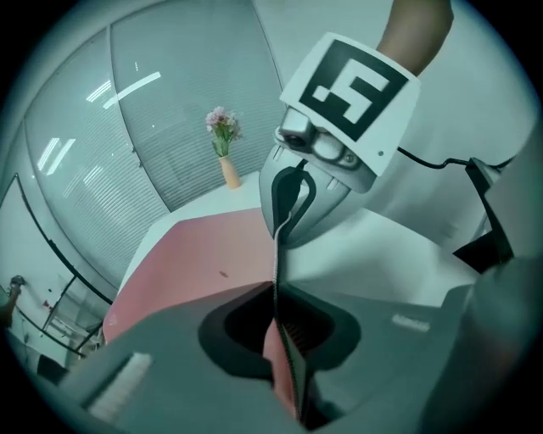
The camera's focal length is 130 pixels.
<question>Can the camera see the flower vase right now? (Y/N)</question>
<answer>Y.</answer>
